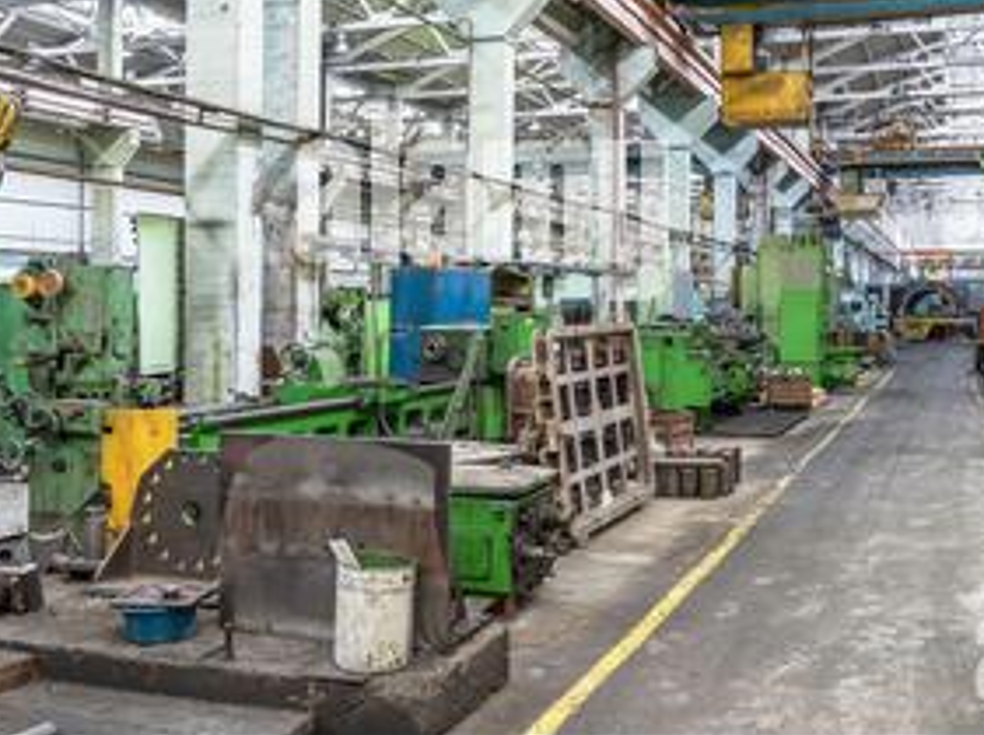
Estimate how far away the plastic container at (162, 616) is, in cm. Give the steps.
Edge pixels: (113, 605), (199, 605)
Physical size ≈ 35.1 cm
Size in the image = 199 − 113 = 86 px
Focal length ≈ 1170 px
Depth = focal length × physical size / size in the image = 1170 × 35.1 / 86 = 477.5 cm
